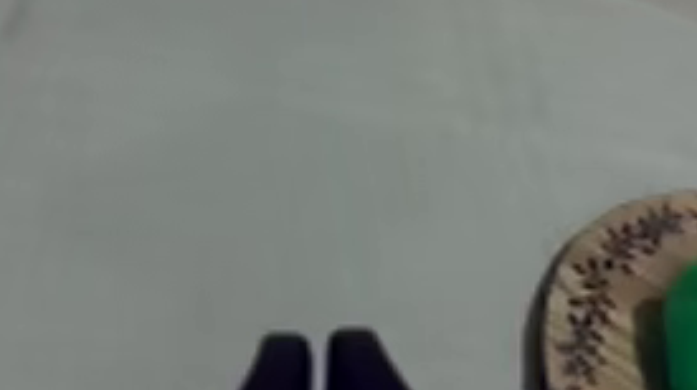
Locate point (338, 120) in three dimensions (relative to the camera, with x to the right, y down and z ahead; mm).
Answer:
(-5, -38, 499)

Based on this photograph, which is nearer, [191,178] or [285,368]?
[285,368]

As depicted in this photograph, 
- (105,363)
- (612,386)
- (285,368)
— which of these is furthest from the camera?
(612,386)

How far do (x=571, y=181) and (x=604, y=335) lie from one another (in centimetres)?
12.3

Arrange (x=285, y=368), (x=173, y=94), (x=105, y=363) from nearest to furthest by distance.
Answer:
1. (x=285, y=368)
2. (x=105, y=363)
3. (x=173, y=94)

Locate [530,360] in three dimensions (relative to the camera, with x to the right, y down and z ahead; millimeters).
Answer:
(77, 70, 406)

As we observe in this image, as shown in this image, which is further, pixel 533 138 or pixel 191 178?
pixel 533 138

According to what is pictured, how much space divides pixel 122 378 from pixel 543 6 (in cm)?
43.8

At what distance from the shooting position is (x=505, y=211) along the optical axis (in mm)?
478

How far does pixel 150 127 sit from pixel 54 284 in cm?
11.3

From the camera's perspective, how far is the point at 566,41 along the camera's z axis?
635 millimetres

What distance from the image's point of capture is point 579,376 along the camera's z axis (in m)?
0.389

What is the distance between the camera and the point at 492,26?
0.618 m

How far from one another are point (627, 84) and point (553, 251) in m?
0.201

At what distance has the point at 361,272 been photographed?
41.8 centimetres

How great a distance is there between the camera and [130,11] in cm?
51.8

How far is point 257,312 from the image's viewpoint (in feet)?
1.257

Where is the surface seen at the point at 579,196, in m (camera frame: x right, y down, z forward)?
(0.121, 0.001, 0.508)

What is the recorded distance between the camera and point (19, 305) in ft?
1.143

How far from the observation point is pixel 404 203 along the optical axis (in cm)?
46.3

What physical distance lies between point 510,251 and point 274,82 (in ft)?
0.497

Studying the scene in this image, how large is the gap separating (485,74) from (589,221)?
0.124 meters

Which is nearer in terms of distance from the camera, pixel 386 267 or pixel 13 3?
pixel 386 267
